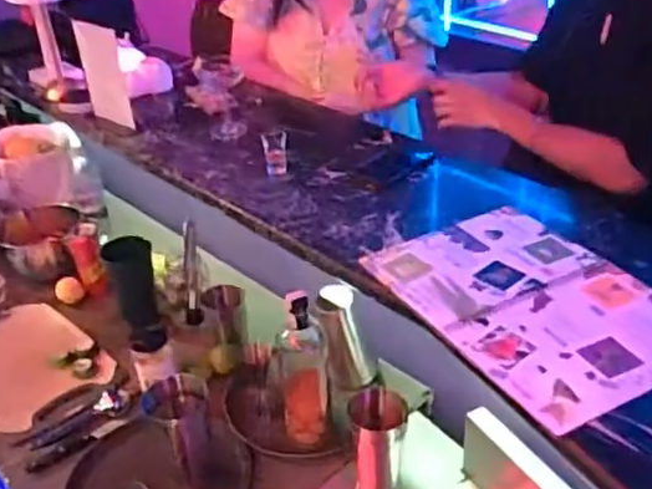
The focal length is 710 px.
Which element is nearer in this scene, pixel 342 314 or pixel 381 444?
pixel 381 444

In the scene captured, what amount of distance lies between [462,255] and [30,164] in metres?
1.212

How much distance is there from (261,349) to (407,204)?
1.169 feet

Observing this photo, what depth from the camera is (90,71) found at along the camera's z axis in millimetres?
1565

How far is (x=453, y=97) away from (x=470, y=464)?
31.16 inches

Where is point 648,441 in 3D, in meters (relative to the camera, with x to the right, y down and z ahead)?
(0.348, 0.211, 0.753)

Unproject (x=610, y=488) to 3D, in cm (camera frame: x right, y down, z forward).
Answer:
(29.3, 25.1, 71.9)

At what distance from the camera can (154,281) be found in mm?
1386

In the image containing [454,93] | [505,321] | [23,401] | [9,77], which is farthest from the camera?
[9,77]

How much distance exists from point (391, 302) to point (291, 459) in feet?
1.005

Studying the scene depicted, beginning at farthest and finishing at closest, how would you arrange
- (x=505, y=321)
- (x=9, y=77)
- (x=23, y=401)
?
(x=9, y=77), (x=23, y=401), (x=505, y=321)

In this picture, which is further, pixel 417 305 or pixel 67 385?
pixel 67 385

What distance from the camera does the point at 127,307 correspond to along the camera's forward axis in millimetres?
1453

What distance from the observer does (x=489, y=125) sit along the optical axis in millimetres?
1499

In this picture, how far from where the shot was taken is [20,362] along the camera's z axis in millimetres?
1312

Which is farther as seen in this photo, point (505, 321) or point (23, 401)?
point (23, 401)

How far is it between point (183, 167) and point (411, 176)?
17.07 inches

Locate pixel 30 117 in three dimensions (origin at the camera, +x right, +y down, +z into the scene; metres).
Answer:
(-0.802, -0.343, 1.958)

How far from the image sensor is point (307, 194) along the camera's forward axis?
4.219 ft

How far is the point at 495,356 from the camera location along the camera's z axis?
85.2cm

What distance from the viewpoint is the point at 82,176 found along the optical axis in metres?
1.801

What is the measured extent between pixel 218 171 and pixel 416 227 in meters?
0.414

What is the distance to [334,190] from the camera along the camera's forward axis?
1290 mm
